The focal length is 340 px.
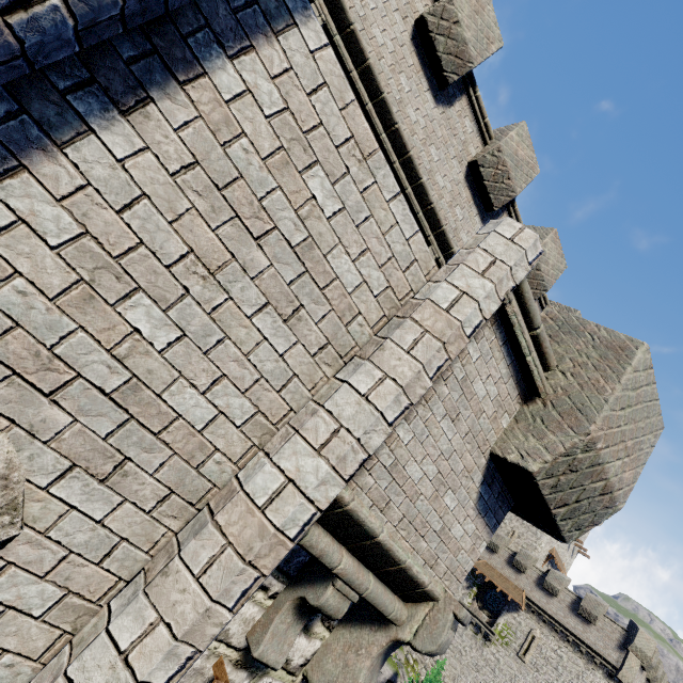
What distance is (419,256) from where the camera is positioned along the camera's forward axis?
3.10 m

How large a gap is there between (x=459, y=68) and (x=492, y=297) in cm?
709

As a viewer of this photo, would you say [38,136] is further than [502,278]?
No

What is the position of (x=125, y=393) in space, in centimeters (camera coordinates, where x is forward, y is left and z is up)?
(206, 130, -31)

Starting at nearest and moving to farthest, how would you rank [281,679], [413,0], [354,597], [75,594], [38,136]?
[38,136]
[75,594]
[354,597]
[281,679]
[413,0]

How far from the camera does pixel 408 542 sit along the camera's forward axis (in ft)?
9.62

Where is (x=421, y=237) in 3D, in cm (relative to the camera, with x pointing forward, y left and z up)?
(308, -72, 94)

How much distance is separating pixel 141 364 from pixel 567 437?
11.3 ft

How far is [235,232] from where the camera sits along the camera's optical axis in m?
2.26

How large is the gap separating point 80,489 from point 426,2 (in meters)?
9.94

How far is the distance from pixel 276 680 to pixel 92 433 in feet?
9.04

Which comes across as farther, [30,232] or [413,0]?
[413,0]

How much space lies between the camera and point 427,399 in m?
2.77

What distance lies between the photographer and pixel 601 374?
3.35 metres

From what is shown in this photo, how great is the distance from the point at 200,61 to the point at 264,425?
2.36m

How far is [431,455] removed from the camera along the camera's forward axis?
291cm

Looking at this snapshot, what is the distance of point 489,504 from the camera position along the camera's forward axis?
353cm

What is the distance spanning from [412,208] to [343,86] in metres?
5.62

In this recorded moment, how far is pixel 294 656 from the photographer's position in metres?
3.04

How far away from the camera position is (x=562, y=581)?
3123 centimetres

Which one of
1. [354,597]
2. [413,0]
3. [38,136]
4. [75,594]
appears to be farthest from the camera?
[413,0]

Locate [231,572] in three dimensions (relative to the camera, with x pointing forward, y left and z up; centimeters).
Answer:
(199, 64, -135)

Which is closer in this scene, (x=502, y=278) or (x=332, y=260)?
(x=332, y=260)
